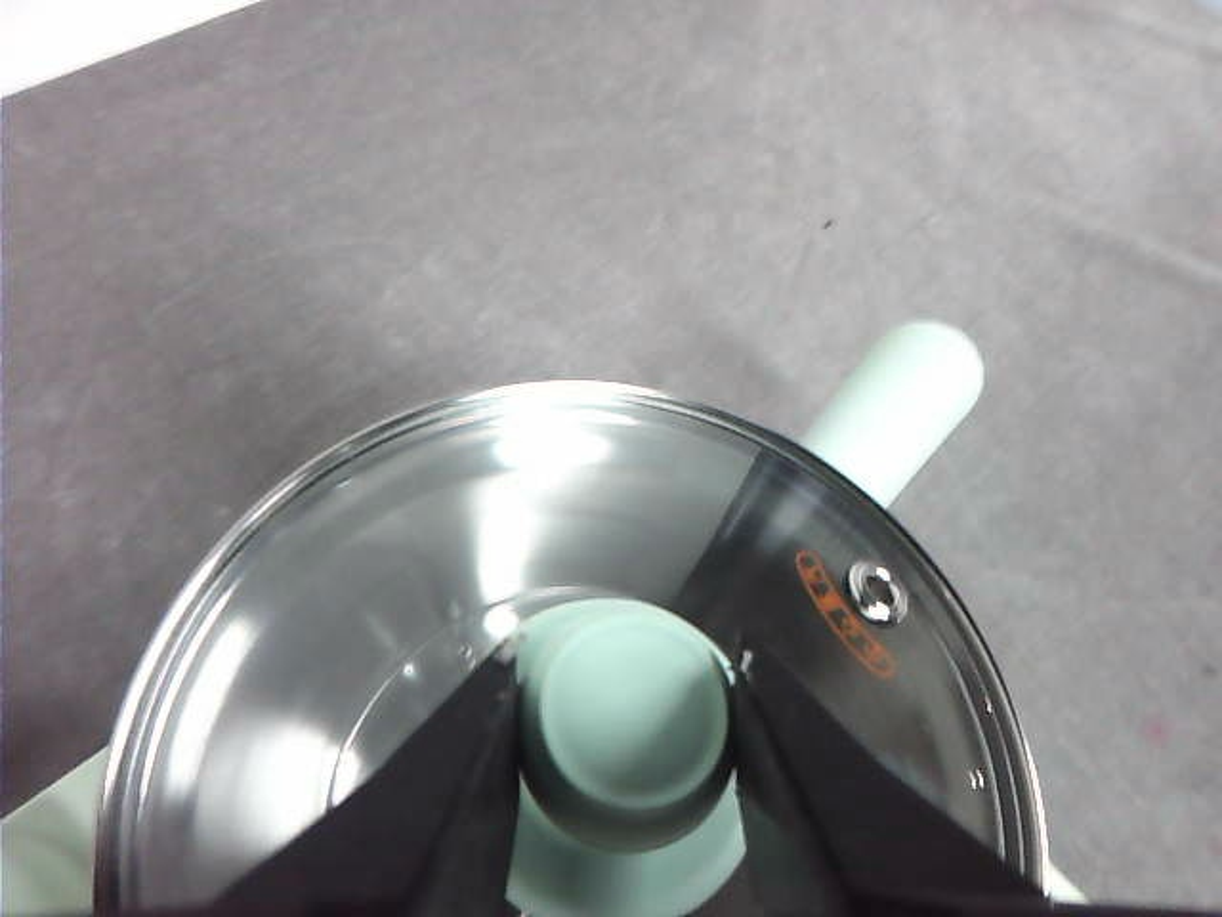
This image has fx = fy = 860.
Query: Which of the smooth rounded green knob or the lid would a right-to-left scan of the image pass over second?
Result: The lid.
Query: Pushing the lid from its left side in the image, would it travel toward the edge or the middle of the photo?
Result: The middle.
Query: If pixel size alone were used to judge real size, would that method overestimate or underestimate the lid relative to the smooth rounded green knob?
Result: Underestimate.
